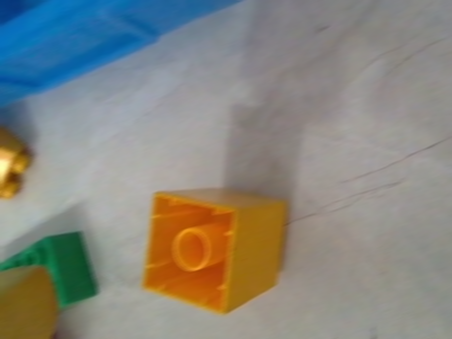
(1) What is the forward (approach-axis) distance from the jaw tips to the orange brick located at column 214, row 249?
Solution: approx. 4.0 cm
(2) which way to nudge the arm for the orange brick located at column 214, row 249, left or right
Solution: left
